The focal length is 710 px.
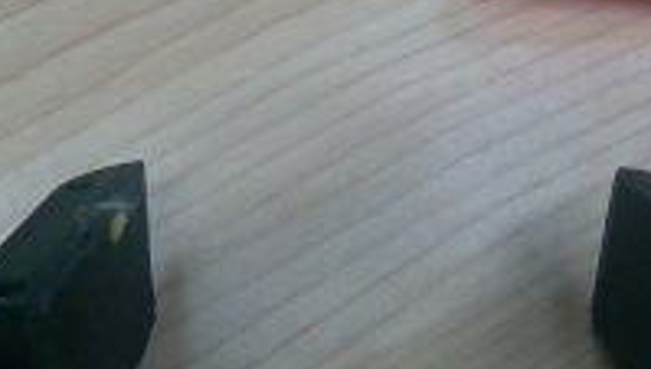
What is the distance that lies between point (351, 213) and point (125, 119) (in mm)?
42

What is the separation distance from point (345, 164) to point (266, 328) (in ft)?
0.098

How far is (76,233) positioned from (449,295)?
0.056 meters

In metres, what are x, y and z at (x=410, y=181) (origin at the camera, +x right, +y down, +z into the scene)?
(0.014, 0.000, 0.115)

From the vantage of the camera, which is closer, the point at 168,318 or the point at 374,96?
the point at 168,318

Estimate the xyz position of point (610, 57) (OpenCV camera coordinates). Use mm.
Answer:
(51, -23, 128)

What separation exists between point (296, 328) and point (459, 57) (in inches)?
2.26

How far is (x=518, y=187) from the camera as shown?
0.114 m

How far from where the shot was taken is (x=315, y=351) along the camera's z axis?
0.100 m

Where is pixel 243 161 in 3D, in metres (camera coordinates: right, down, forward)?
(-0.013, -0.004, 0.115)

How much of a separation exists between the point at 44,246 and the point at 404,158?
6.3 cm

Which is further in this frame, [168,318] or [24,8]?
[24,8]

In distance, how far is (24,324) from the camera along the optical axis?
61 mm

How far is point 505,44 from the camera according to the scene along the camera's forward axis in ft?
0.423

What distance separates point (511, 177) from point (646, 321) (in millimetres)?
39

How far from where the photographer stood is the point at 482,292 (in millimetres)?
105

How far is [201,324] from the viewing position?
10.2 cm

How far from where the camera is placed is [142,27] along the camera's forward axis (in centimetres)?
12.8

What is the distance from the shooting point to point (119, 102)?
0.120 m

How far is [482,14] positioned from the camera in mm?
132
